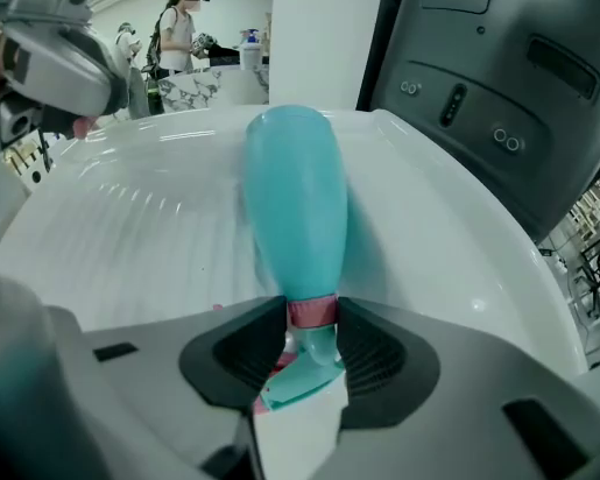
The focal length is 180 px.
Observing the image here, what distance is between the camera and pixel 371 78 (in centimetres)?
33.2

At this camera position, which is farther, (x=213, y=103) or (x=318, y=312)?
(x=213, y=103)

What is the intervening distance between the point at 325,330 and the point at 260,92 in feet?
2.578

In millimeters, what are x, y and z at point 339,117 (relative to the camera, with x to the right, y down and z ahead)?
(49, -156, 187)

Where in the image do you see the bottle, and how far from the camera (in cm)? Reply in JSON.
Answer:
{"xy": [296, 212], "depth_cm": 11.3}

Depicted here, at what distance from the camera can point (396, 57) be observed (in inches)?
9.56

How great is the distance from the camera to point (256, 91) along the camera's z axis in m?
0.538

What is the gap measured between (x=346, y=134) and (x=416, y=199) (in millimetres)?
113

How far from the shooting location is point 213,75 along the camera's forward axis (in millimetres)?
455

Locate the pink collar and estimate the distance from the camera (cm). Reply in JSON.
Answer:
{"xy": [313, 315], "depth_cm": 11.5}

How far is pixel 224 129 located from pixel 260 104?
0.605 meters

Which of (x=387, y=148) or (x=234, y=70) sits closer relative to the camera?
(x=387, y=148)

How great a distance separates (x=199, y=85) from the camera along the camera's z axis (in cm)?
47.5

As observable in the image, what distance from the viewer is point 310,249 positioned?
0.369 ft

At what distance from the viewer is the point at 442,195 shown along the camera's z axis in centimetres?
11.3

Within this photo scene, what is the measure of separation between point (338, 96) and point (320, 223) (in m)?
0.452

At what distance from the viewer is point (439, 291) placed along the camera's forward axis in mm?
89

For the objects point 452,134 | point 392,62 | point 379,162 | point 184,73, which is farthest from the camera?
point 184,73

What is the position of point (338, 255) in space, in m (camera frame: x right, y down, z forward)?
(0.026, 0.011, 0.117)
